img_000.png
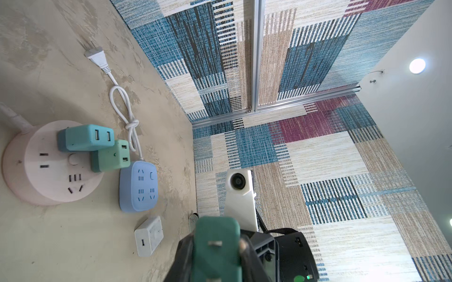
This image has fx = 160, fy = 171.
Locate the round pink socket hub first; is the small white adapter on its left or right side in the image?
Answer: right
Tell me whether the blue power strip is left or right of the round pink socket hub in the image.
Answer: right
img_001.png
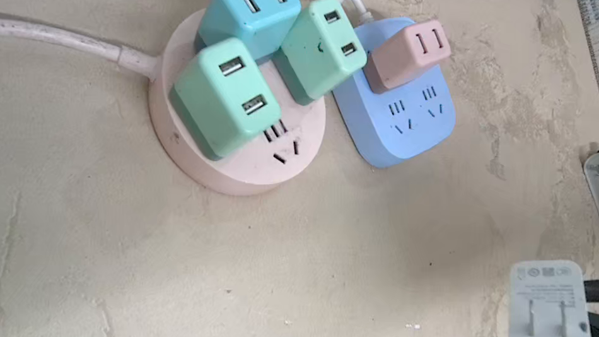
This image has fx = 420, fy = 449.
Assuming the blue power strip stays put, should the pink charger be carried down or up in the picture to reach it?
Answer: down
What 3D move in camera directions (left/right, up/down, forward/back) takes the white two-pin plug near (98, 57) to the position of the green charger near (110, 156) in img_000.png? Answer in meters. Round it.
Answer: right by 0.07 m, then down by 0.17 m, then back by 0.07 m
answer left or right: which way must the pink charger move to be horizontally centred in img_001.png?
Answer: left
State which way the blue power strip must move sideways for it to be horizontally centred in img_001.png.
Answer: left
